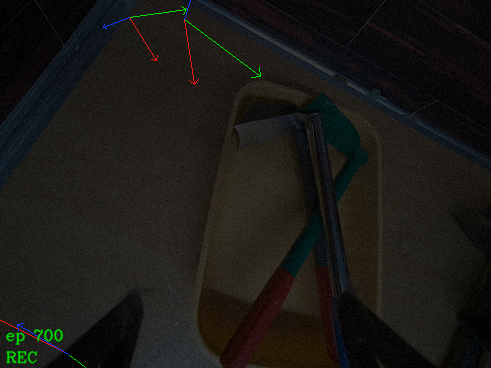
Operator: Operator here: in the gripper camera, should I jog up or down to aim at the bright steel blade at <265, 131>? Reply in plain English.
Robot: Judging by the wrist camera, the tool tip reaches alignment with the bright steel blade at <265, 131> by moving up.
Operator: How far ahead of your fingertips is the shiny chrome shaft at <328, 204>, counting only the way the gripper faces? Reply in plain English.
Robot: Projected onto the approach axis, the distance from the fingertips to the shiny chrome shaft at <328, 204> comes to 0.169 m.
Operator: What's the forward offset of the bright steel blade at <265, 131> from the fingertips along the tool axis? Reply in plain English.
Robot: The forward offset of the bright steel blade at <265, 131> from the gripper's fingertips along the gripper's pointing direction is 0.264 m.
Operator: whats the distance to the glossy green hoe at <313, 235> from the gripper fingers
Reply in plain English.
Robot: From the end effector fingertips to the glossy green hoe at <313, 235> it is 0.205 m.
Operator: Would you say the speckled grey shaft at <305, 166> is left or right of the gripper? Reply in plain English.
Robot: To grasp the speckled grey shaft at <305, 166>, the jaws have to slide right.
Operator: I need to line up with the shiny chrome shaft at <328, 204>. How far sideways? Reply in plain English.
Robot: The off-center distance of the shiny chrome shaft at <328, 204> from the gripper centerline is 0.123 m to the right.
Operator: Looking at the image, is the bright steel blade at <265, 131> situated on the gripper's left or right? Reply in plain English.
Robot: Measured against the claw, the bright steel blade at <265, 131> lies right.
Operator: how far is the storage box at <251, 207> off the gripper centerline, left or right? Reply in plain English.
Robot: Centering the tool tip on the storage box at <251, 207> calls for a sideways translation of 0.029 m to the right.
